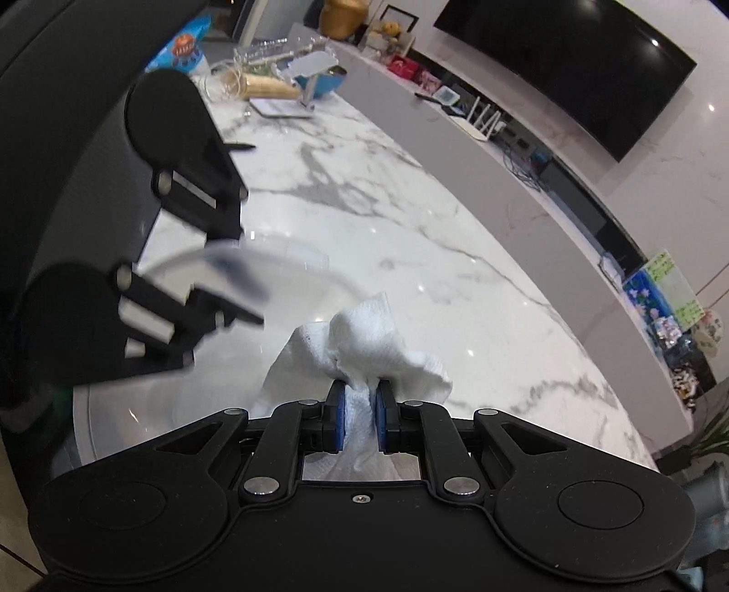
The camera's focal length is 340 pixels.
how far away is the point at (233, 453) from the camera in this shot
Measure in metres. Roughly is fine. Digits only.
0.07
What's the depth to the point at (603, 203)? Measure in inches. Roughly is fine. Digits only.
42
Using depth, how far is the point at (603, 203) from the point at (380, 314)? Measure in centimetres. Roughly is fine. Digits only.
140
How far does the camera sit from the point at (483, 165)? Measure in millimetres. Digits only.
1182
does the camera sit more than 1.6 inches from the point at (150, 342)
Yes
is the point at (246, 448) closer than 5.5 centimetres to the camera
No
